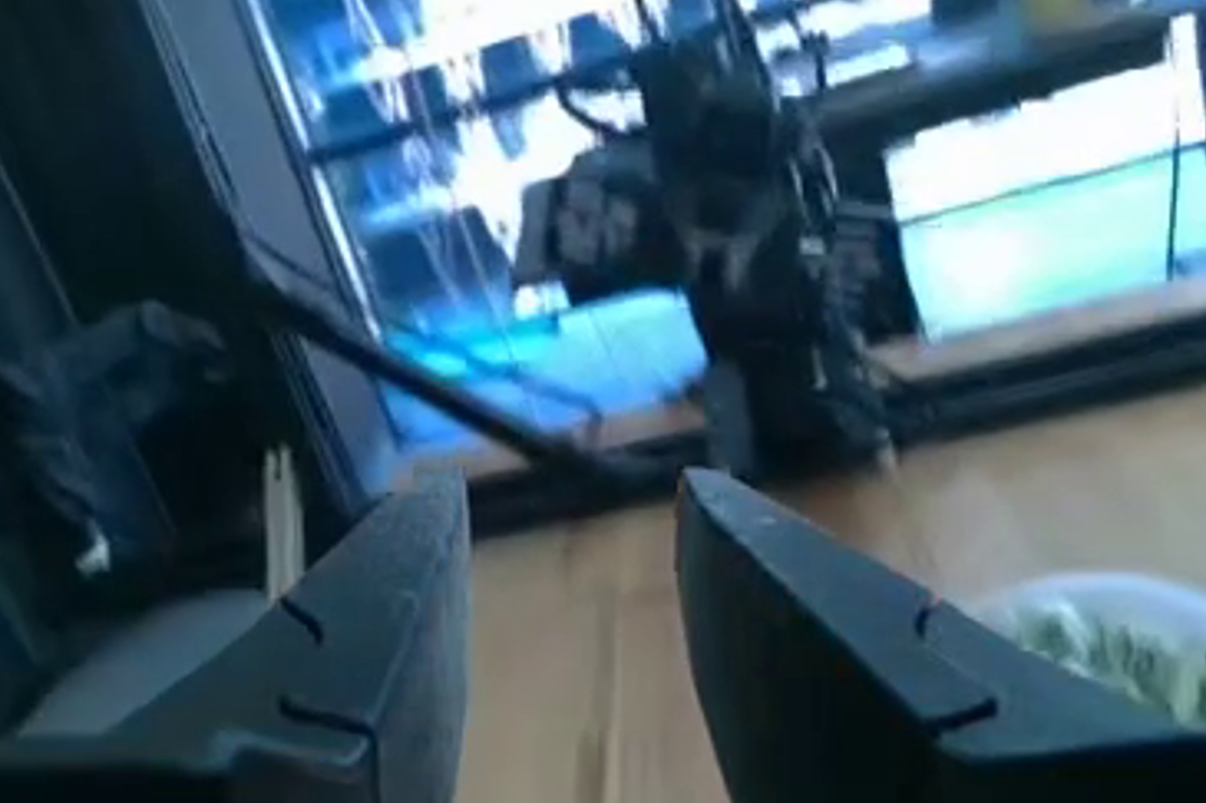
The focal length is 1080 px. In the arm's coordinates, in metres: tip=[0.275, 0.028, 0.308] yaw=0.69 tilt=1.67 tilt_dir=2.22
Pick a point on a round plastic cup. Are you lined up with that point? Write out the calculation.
Round plastic cup: pixel (1131, 599)
Where the gripper would land, going straight down: below the picture
Gap right in the picture: about 0.183 m
Gap up in the picture: about 0.273 m
Picture right, in the arm's axes = (cos(yaw), sin(yaw)) = (cos(0.69), sin(0.69)) = (0.771, 0.637)
Picture up, in the arm's axes = (-sin(yaw), cos(yaw)) = (-0.637, 0.771)
Move = gap right * picture right + gap up * picture up = 0.183 * (0.771, 0.637) + 0.273 * (-0.637, 0.771) = (-0.033, 0.327) m
Goal = tip + move = (0.275, 0.028) + (-0.033, 0.327) = (0.242, 0.355) m
Distance to move = sqrt((-0.033)^2 + 0.327^2) = 0.329 m
Lined up (within 0.02 m)? 0.329 >= 0.02, so no
